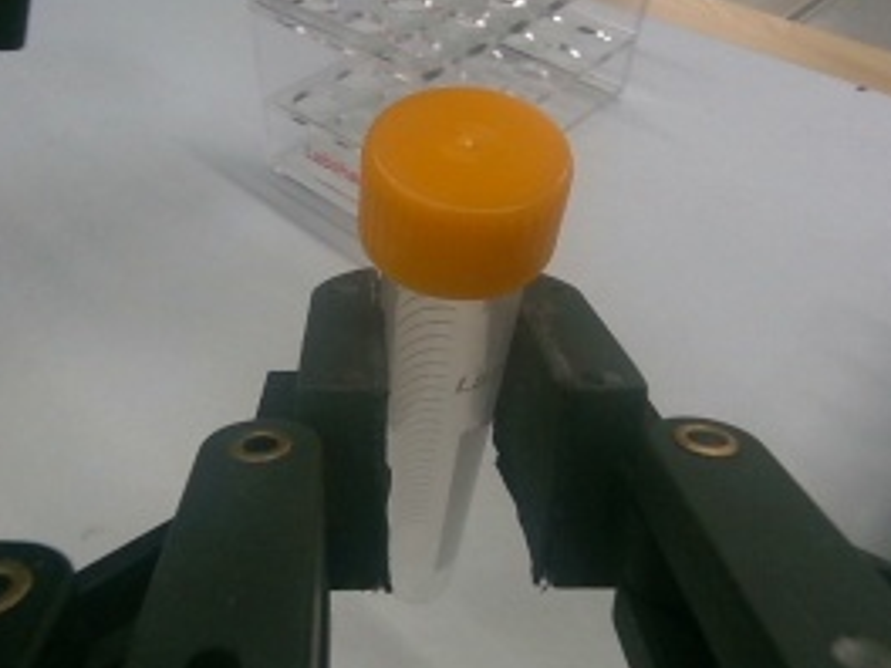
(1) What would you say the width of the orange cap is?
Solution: It's about 19 mm across.
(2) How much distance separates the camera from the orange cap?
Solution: That's 69 mm.
